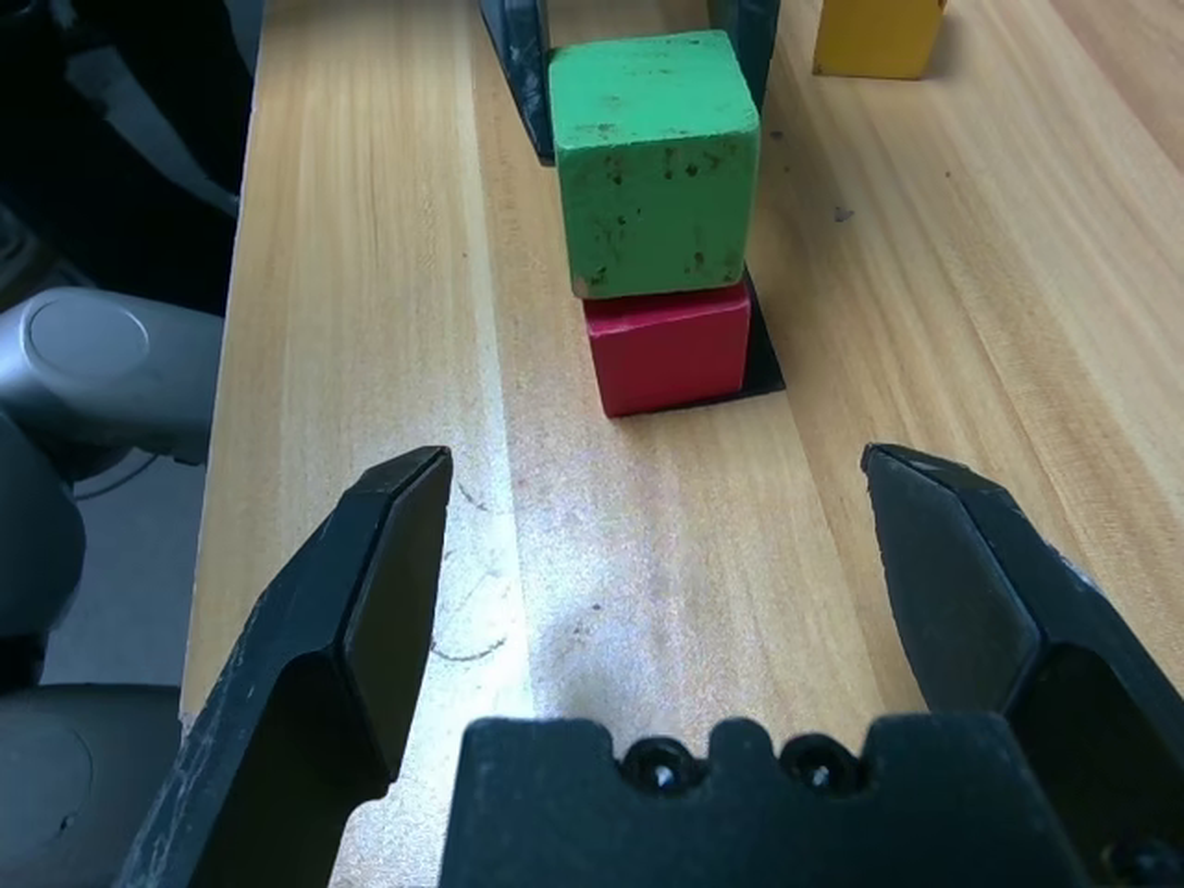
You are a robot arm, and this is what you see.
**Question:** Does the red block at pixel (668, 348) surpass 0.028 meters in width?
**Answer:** Yes.

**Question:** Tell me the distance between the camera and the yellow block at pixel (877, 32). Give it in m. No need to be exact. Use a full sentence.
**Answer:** From the look of it, the yellow block at pixel (877, 32) is 0.24 meters from the camera.

